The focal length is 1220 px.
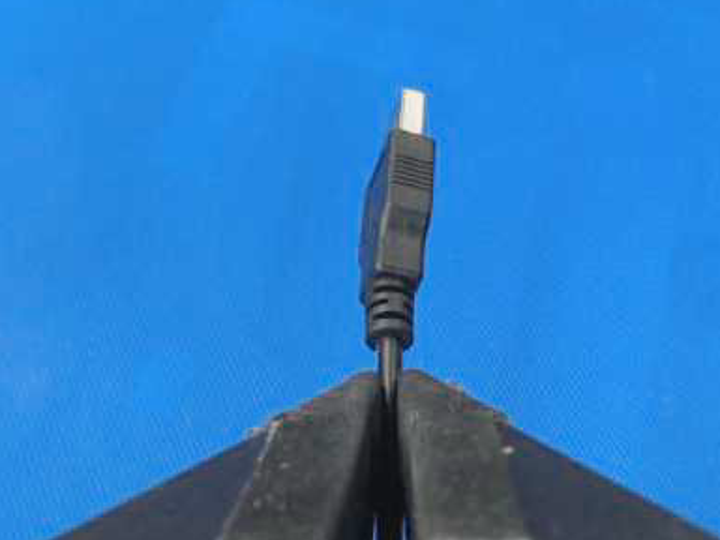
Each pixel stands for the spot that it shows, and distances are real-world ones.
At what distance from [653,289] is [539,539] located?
0.723 ft

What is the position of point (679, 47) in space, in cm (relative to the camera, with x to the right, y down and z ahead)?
(9.2, -6.4, 35.4)

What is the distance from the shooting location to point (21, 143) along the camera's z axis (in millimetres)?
319

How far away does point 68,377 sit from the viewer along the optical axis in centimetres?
28.0

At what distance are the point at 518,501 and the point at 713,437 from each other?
19.3 cm

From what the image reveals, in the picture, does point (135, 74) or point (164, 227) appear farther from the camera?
point (135, 74)

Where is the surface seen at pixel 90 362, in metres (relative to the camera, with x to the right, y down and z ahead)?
(-0.062, 0.022, 0.283)

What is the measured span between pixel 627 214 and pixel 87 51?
152mm

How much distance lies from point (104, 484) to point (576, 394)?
0.110m

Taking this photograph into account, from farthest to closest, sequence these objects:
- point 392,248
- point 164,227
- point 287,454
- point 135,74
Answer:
point 135,74 > point 164,227 > point 392,248 > point 287,454

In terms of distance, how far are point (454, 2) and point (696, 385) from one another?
5.41 inches

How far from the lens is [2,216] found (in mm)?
306

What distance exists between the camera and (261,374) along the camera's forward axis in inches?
11.19

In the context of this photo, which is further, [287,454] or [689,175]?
[689,175]

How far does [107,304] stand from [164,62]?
0.261 feet

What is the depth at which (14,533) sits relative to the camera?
0.846ft

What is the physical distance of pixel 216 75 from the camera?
0.337m

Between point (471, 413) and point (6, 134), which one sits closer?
point (471, 413)

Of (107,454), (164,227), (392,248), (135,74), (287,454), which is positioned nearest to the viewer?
(287,454)

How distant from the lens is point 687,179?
325mm

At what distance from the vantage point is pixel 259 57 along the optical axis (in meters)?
0.342

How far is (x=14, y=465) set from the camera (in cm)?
26.7

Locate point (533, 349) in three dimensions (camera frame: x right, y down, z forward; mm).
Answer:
(42, 19, 292)
